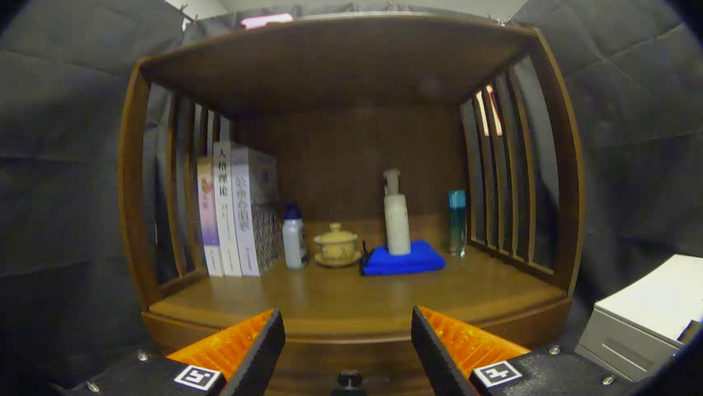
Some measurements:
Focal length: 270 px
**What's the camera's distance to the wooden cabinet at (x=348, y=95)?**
Somewhere near 535 mm.

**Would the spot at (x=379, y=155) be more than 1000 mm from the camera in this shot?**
No.

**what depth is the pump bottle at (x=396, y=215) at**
Looks like 567 mm.

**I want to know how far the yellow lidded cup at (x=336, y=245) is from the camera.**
About 522 mm.

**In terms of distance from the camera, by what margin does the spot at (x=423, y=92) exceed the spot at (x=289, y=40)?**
237 mm behind.

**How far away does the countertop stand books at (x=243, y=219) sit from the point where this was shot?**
Approximately 462 mm.

